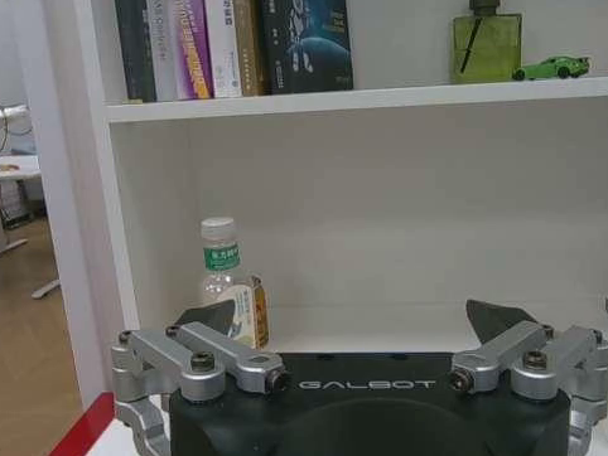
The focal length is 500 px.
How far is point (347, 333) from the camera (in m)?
0.69
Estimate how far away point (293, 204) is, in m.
0.74
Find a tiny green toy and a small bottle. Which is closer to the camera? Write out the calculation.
Tiny green toy: at (541, 69), depth ≈ 51.9 cm
Small bottle: at (491, 59), depth ≈ 64.5 cm
Compare the depths: 51.9 < 64.5
Closer: tiny green toy
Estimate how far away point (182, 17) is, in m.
0.54
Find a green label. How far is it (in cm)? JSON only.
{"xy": [213, 255], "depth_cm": 50.5}
